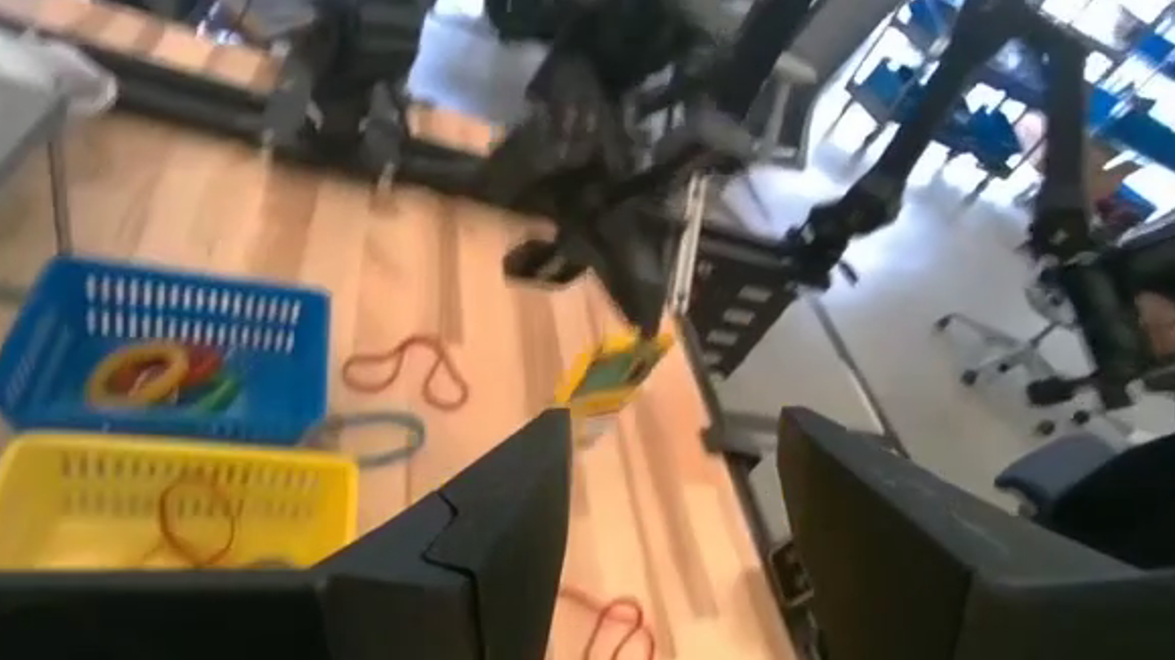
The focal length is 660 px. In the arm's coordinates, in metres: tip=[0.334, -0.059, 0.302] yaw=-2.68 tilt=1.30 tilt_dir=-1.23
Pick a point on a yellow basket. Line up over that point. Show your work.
Yellow basket: pixel (98, 502)
Going straight down, the gripper lands: below the picture
Error right in the picture ≈ -0.181 m
Error up in the picture ≈ 0.133 m
Picture right, in the arm's axes = (cos(yaw), sin(yaw)) = (cos(-2.68), sin(-2.68)) = (-0.895, -0.445)
Picture up, in the arm's axes = (-sin(yaw), cos(yaw)) = (0.445, -0.895)
Move = error right × picture right + error up × picture up = -0.181 × (-0.895, -0.445) + 0.133 × (0.445, -0.895) = (0.221, -0.038) m
Goal = tip + move = (0.334, -0.059) + (0.221, -0.038) = (0.555, -0.097) m
Length of the move = √(0.221² + (-0.038)²) = 0.224 m
Already lined up (within 0.02 m)? 0.224 ≥ 0.02, so no
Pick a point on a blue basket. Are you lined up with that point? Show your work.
Blue basket: pixel (102, 303)
Going straight down, the gripper lands: below the picture
Error right in the picture ≈ -0.244 m
Error up in the picture ≈ 0.249 m
Picture right, in the arm's axes = (cos(yaw), sin(yaw)) = (cos(-2.68), sin(-2.68)) = (-0.895, -0.445)
Picture up, in the arm's axes = (-sin(yaw), cos(yaw)) = (0.445, -0.895)
Move = error right × picture right + error up × picture up = -0.244 × (-0.895, -0.445) + 0.249 × (0.445, -0.895) = (0.329, -0.114) m
Goal = tip + move = (0.334, -0.059) + (0.329, -0.114) = (0.663, -0.173) m
Length of the move = √(0.329² + (-0.114)²) = 0.348 m
Lined up (within 0.02 m)? 0.348 ≥ 0.02, so no
